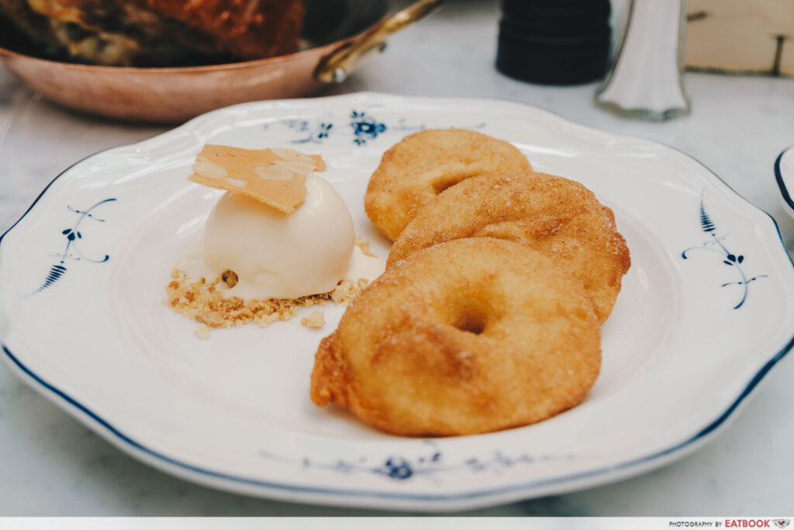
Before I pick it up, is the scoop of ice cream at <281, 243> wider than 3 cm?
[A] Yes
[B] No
A

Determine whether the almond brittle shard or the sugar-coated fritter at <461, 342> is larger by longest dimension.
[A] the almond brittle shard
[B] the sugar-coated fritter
B

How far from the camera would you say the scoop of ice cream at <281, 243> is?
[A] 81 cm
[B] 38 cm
B

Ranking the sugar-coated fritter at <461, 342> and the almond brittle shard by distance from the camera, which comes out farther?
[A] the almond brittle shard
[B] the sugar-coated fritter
A

